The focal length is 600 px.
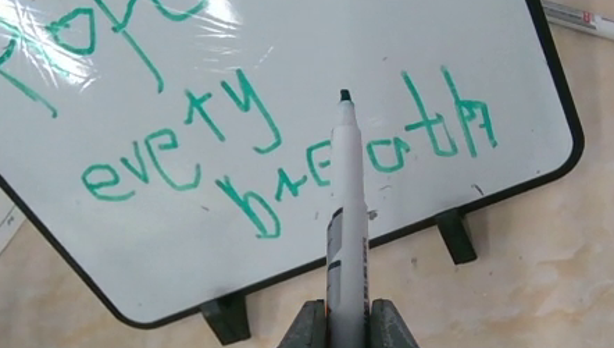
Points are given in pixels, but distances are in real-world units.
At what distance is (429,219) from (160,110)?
0.154 meters

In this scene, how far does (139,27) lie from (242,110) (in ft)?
0.200

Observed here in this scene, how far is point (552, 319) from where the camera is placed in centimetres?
30.0

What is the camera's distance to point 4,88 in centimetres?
32.7

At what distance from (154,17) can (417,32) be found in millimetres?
123

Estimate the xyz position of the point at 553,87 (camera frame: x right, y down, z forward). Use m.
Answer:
(0.120, -0.042, 0.286)

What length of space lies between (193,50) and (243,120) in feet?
0.134

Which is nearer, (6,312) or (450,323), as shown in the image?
(450,323)

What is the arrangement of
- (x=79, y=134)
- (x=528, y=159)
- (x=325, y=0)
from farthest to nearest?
(x=79, y=134), (x=528, y=159), (x=325, y=0)

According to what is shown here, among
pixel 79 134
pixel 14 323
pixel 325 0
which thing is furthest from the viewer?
pixel 14 323

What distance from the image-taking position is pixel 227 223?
0.348 metres

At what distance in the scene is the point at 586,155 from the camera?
1.045 ft

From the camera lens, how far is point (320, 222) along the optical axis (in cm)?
34.1

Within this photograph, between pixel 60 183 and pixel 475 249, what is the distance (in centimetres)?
23.5

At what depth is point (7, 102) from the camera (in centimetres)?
33.0

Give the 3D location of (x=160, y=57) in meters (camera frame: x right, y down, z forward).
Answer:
(-0.070, -0.055, 0.306)

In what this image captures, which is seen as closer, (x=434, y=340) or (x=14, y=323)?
(x=434, y=340)

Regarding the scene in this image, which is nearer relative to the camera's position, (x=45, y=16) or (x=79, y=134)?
(x=45, y=16)

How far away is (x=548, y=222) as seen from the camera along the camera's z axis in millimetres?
317

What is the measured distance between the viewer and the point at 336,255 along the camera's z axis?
0.431ft

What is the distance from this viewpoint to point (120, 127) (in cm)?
32.7

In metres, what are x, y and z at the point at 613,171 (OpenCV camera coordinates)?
(0.165, -0.002, 0.310)

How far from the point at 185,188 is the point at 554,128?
199 millimetres
